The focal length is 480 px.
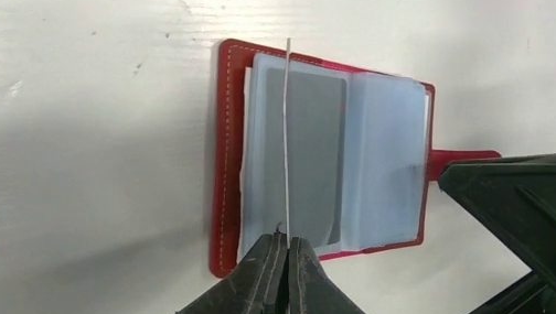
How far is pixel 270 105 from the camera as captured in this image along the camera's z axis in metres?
0.216

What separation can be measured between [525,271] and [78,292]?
409 mm

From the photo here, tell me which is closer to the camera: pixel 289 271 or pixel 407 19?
pixel 289 271

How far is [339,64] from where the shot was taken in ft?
0.825

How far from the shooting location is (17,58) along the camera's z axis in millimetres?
160

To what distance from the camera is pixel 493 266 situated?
39.1 cm

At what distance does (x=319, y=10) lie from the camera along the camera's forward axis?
0.242 metres

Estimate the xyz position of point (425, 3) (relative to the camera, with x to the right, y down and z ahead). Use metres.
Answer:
(0.092, -0.095, 0.300)

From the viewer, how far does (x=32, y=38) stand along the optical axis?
16.2 cm

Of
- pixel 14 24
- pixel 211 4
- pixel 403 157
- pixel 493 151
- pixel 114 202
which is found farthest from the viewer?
pixel 493 151

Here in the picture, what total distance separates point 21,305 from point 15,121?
6.2cm

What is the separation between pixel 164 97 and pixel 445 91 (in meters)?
0.204

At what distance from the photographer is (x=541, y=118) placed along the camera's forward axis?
0.428 meters

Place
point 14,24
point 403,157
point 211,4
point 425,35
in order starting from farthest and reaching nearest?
point 425,35 → point 403,157 → point 211,4 → point 14,24

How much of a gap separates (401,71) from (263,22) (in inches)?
4.14

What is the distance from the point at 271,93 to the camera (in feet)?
0.713

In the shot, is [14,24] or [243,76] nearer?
[14,24]

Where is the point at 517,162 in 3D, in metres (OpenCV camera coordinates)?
(0.116, 0.003, 0.224)

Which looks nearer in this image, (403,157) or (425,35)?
(403,157)

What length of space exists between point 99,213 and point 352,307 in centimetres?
12.3

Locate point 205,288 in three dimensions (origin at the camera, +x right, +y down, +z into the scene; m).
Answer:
(-0.032, 0.058, 0.209)

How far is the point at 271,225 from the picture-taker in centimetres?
22.0

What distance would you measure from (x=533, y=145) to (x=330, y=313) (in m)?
0.407
